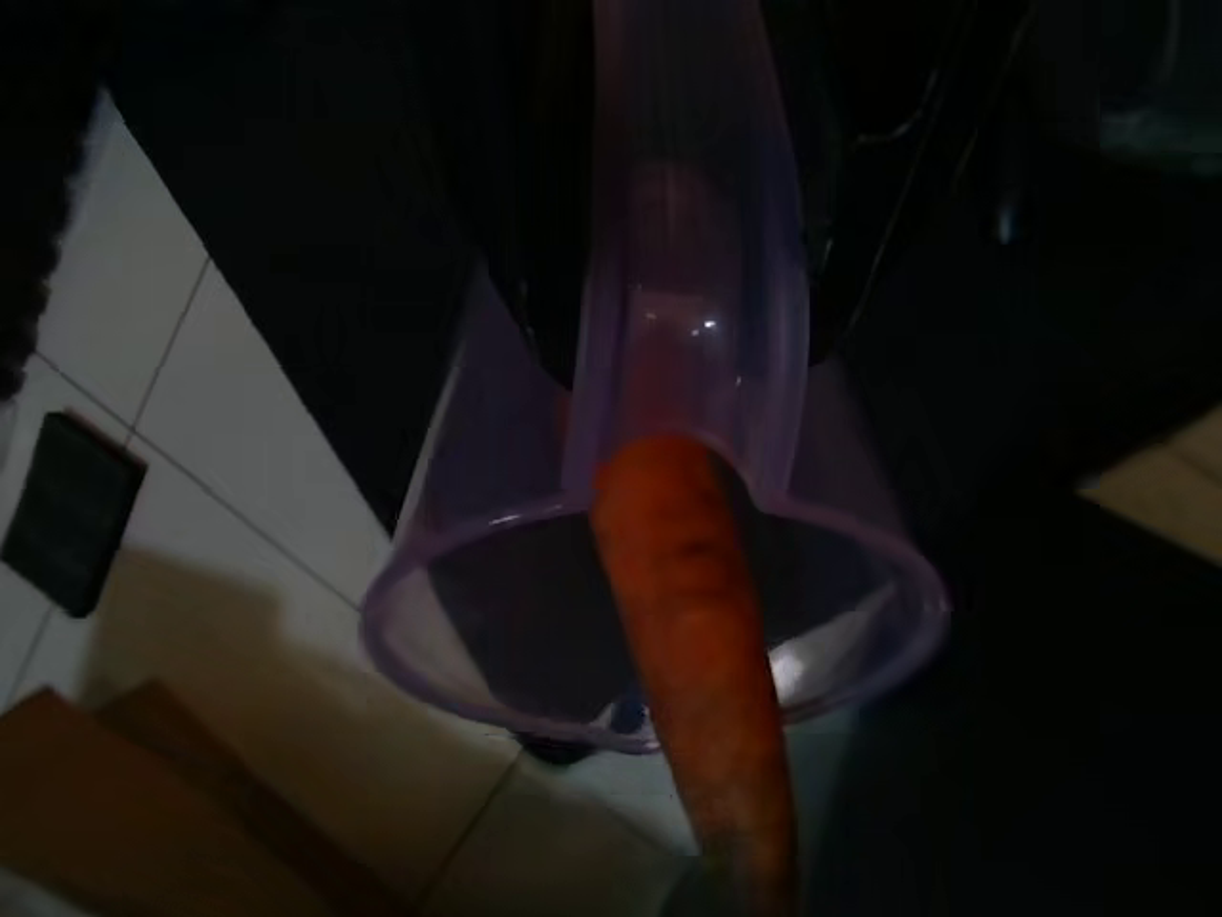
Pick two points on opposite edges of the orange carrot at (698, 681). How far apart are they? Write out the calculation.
Physical span: about 1.4 cm
Opposite edges: (646, 694), (770, 664)
Span in the image = sqrt((770 - 646)^2 + (694 - 664)^2) = 128 px
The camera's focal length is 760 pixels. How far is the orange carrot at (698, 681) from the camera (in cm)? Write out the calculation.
Distance = focal length * physical span / span in the image = 760 * 1.4 / 128 = 8.3 cm
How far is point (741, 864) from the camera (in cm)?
8.4
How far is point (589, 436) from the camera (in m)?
0.079
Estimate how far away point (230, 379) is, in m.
0.876
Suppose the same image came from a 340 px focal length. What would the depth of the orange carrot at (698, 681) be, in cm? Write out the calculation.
Distance = focal length * physical span / span in the image = 340 * 1.4 / 128 = 3.7 cm
